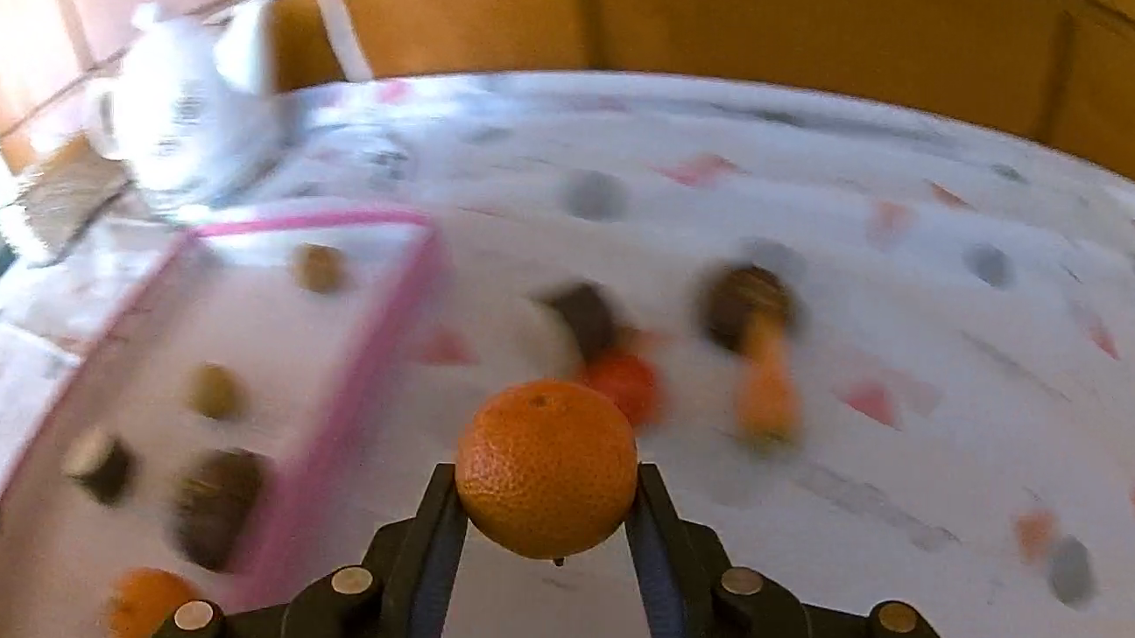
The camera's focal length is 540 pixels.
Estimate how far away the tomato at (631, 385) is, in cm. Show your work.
Actual size ~ 2.9 cm
Endpoints: (600, 356), (658, 411)
Size in pixels = sqrt((658 - 600)**2 + (411 - 356)**2) = 80 px
Distance from the camera = focal length * actual size / size in pixels = 540 * 2.9 / 80 = 19.6 cm
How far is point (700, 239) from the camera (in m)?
0.265
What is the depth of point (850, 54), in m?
0.315
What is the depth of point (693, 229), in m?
0.269
